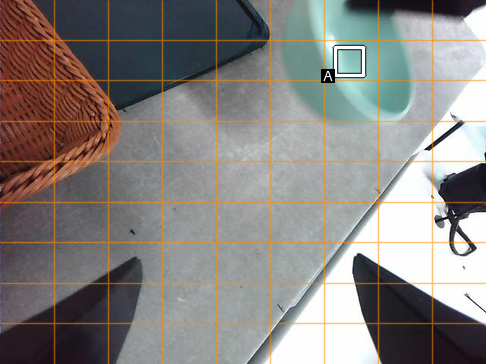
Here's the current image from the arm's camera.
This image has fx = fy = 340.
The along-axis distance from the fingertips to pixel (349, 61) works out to 24.1 cm.
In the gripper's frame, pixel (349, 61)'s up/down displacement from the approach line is 6.4 cm up.
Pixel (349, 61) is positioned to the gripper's right.
